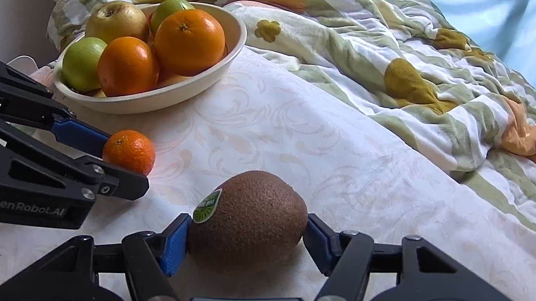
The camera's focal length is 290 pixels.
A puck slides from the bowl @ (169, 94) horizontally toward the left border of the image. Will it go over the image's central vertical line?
No
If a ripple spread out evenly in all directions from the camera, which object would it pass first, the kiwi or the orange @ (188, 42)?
The kiwi
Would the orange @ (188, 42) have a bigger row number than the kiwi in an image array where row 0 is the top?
No
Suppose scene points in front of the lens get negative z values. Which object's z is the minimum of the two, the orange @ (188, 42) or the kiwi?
The orange
